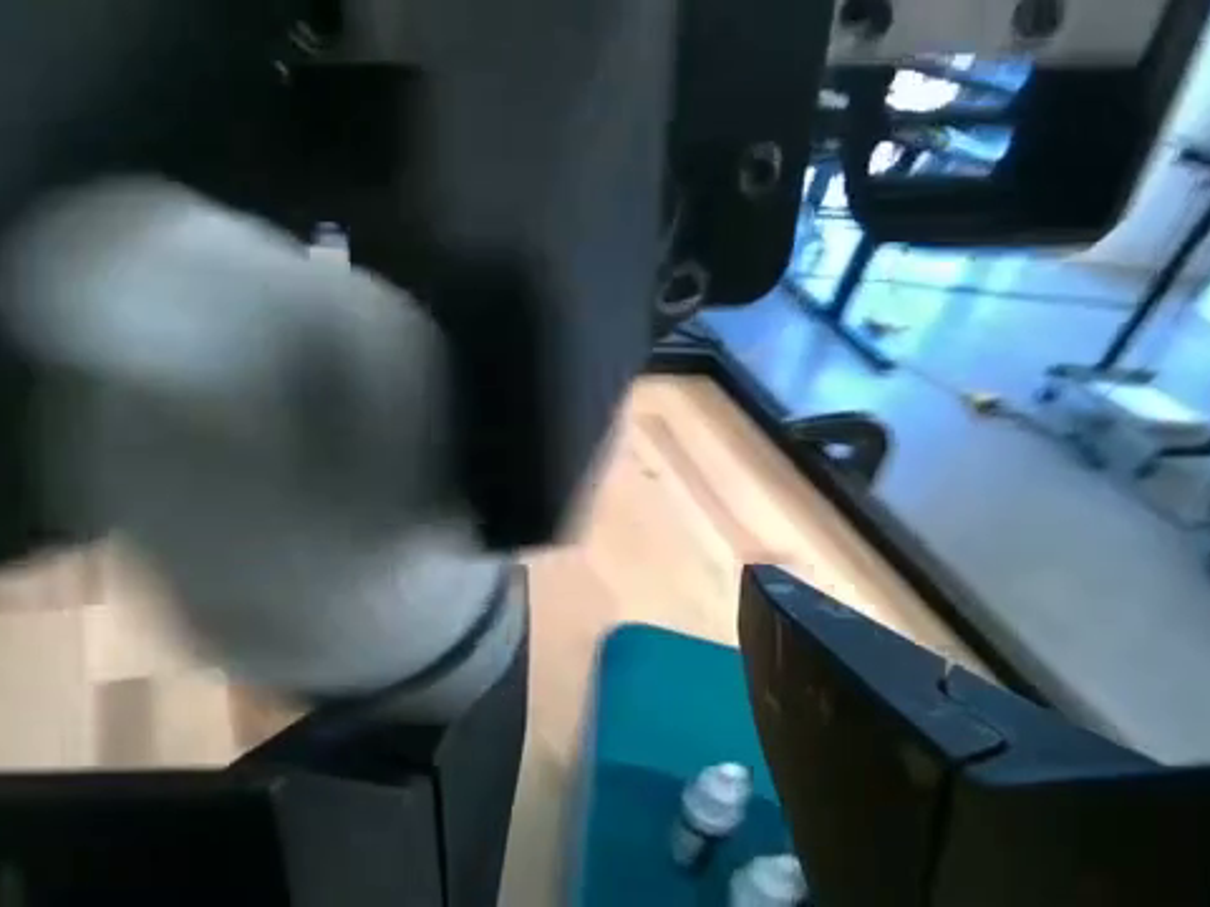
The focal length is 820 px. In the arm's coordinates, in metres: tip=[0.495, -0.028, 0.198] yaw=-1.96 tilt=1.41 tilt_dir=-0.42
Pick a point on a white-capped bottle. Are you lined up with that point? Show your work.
White-capped bottle: pixel (717, 792)
Where the gripper would land, going straight down: below the image
Error right in the image ~ 0.071 m
Error up in the image ~ 0.099 m
Image right, in the arm's axes = (cos(yaw), sin(yaw)) = (cos(-1.96), sin(-1.96)) = (-0.379, -0.925)
Image up, in the arm's axes = (-sin(yaw), cos(yaw)) = (0.925, -0.379)
Move = error right * image right + error up * image up = 0.071 * (-0.379, -0.925) + 0.099 * (0.925, -0.379) = (0.065, -0.103) m
Target = tip + move = (0.495, -0.028) + (0.065, -0.103) = (0.560, -0.131) m
Distance to move = sqrt(0.065**2 + (-0.103)**2) = 0.122 m
Lined up (within 0.02 m)? 0.122 >= 0.02, so no
